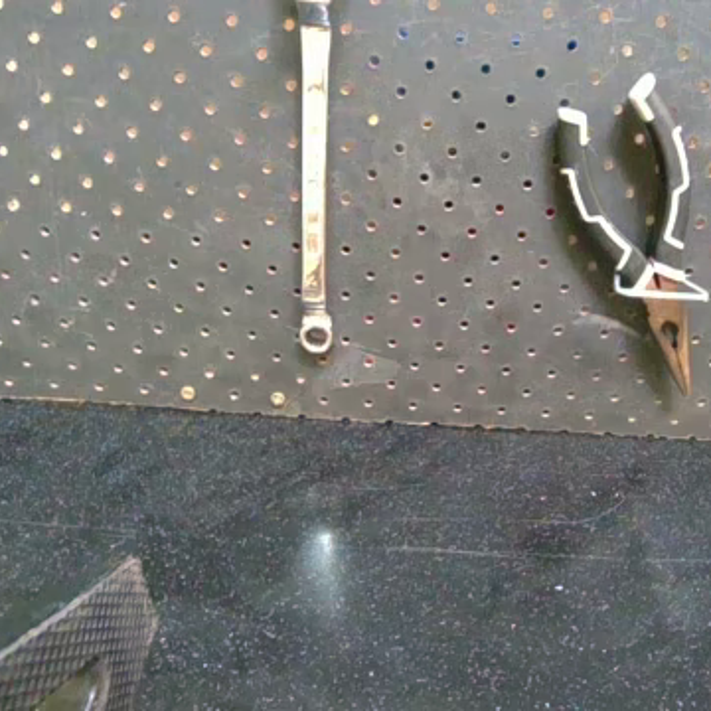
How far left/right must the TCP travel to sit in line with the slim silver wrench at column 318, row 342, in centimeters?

8.5 left

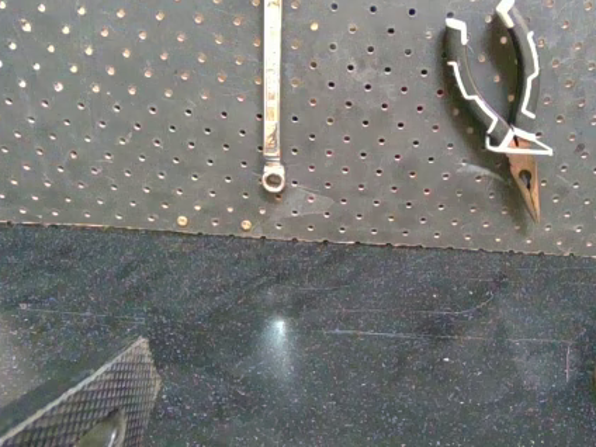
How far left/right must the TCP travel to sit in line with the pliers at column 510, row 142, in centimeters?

9.0 right

